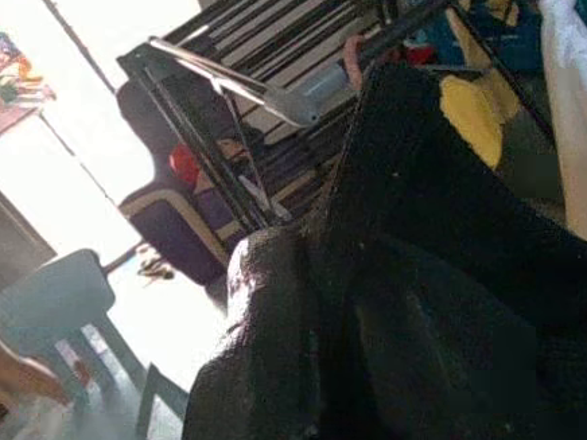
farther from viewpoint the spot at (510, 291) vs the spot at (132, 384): the spot at (132, 384)
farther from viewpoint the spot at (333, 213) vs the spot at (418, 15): the spot at (418, 15)
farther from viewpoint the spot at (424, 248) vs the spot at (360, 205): the spot at (424, 248)
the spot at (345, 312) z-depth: 2.7 inches
